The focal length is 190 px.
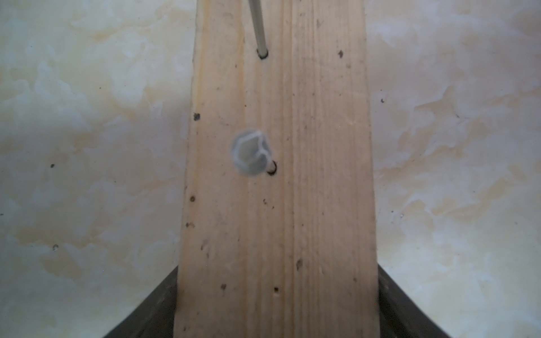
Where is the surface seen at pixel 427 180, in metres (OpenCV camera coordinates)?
(0.093, 0.010, 0.113)

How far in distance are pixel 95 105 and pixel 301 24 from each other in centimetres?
14.2

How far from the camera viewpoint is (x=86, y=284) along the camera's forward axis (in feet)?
0.377

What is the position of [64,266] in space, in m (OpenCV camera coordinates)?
(-0.129, 0.061, 0.117)

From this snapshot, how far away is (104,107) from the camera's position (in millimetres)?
128

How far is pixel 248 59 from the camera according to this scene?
0.270 feet

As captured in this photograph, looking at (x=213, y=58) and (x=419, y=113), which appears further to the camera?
(x=419, y=113)

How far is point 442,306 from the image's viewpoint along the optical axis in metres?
0.105

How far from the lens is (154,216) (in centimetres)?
11.8

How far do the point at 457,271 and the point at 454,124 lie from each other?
81 millimetres

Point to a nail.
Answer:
(251, 153)

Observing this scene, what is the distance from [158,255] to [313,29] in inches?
5.65

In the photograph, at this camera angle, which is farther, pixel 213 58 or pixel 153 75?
pixel 153 75

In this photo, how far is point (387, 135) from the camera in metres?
0.117

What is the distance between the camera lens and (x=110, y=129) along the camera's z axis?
0.412 feet

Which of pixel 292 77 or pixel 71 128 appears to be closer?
pixel 292 77

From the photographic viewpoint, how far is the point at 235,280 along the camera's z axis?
6.2cm

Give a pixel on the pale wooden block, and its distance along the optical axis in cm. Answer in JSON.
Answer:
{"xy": [322, 176], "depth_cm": 7.1}

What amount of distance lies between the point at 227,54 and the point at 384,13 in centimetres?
11.6
